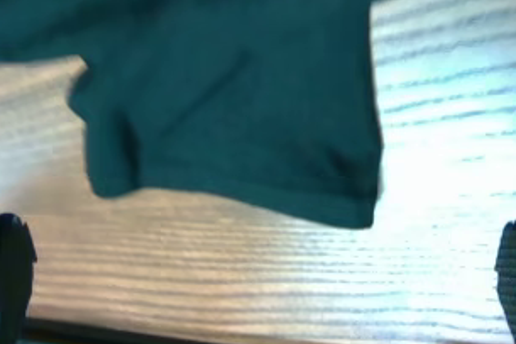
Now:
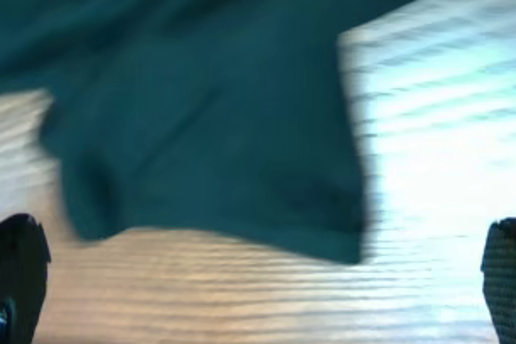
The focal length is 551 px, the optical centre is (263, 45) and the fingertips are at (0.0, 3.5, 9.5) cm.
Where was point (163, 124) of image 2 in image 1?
[188, 89]
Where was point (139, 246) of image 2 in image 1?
[150, 207]
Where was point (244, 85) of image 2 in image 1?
[271, 52]
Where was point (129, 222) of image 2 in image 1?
[145, 182]
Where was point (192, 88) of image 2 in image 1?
[219, 55]
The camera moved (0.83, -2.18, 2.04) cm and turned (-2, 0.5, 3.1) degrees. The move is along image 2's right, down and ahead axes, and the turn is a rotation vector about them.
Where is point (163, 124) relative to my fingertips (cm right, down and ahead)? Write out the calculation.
Match in image 1: (188, 89)
Lens distortion: small
Corrected for the turn = (188, 89) rotated by (2, -0.5, -3.1) degrees = (185, 74)
Parallax in y = 74 − 124 = -50 px
Pixels from centre = 74 − 45 = 29 px
Depth = (focal length × move down − pixels from centre × move ahead) / parallax = (551 × (-2.18) − 29 × 2.04) / (-50) = (-1201.18 − 59.16) / (-50) = -1260.34 / (-50) = 25.2 cm
Right of the camera = (x − centre x) × depth / focal length = (163 − 263) × 25.2 / 551 = -4.6 cm
Down from the camera = (y − centre y) × depth / focal length = (124 − 45) × 25.2 / 551 = 3.6 cm
From the fingertips = (right, down, depth) − fingertips = (-4.6, 3.6, 25.2) − (0.0, 3.5, 9.5) = (-4.6, 0.1, 15.7) cm
Between the fingers? no
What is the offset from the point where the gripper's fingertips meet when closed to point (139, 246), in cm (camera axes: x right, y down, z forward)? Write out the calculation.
Match in image 1: (150, 207)
Lens distortion: small
Corrected for the turn = (150, 207) rotated by (2, -0.5, -3.1) degrees = (154, 193)
Parallax in y = 193 − 246 = -53 px
Pixels from centre = 193 − 45 = 148 px
Depth = (focal length × move down − pixels from centre × move ahead) / parallax = (551 × (-2.18) − 148 × 2.04) / (-53) = (-1201.18 − 301.92) / (-53) = -1503.1 / (-53) = 28.4 cm
Right of the camera = (x − centre x) × depth / focal length = (139 − 263) × 28.4 / 551 = -6.4 cm
Down from the camera = (y − centre y) × depth / focal length = (246 − 45) × 28.4 / 551 = 10.4 cm
From the fingertips = (right, down, depth) − fingertips = (-6.4, 10.4, 28.4) − (0.0, 3.5, 9.5) = (-6.4, 6.9, 18.9) cm
Between the fingers? no
